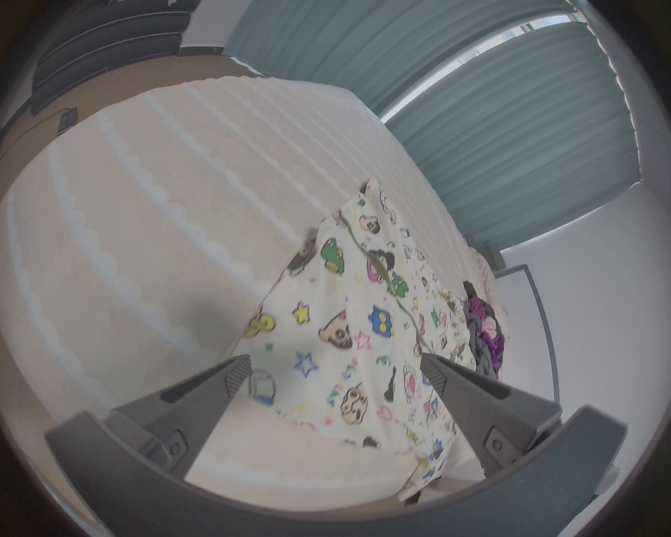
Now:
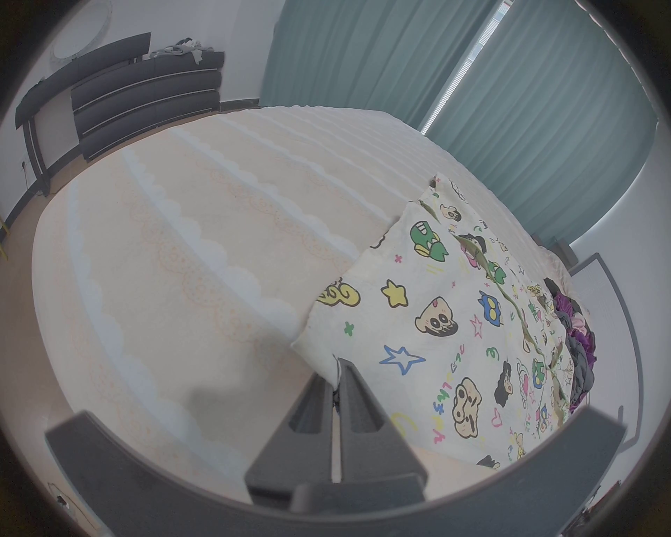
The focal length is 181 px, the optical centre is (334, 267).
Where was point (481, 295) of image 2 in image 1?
[373, 310]
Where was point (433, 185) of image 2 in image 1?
[363, 190]
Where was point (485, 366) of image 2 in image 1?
[360, 374]
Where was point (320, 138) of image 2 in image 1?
[252, 129]
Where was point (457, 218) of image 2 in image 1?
[375, 230]
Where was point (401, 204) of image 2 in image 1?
[317, 218]
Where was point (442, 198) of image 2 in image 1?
[367, 207]
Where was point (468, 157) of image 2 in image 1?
[422, 153]
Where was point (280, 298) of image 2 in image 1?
[184, 328]
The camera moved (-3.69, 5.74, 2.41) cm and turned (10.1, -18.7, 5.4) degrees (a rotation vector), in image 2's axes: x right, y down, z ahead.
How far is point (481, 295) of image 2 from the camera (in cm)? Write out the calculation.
In image 1: (373, 310)
Lens distortion: too large to triangulate
Depth by eye ≈ 16.4 cm
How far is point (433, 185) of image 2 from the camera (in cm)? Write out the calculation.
In image 1: (363, 190)
Lens distortion: too large to triangulate
Depth by eye ≈ 31.4 cm
